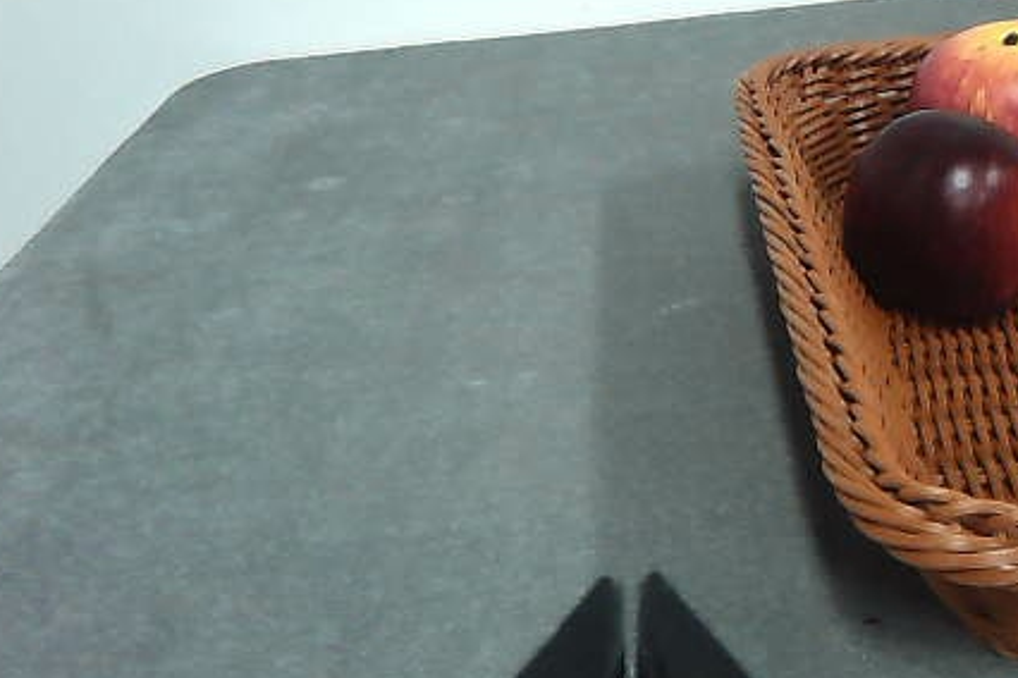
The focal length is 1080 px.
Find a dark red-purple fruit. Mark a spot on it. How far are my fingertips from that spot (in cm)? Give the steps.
Where the fingertips would meet: pixel (641, 608), depth ≈ 12.3 cm
Dark red-purple fruit: pixel (945, 208), depth ≈ 32.6 cm
Forward = object depth - fingertip depth = 32.6 - 12.3 = 20.3 cm
Right of the fingertips ≈ 9.3 cm
Down from the fingertips ≈ -7.1 cm
Total distance = √(forward² + right² + down²) = √(20.3² + 9.3² + (-7.1)²) = 23.4 cm
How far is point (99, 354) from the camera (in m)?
0.414
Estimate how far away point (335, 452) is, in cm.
34.8
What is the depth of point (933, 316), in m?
0.350
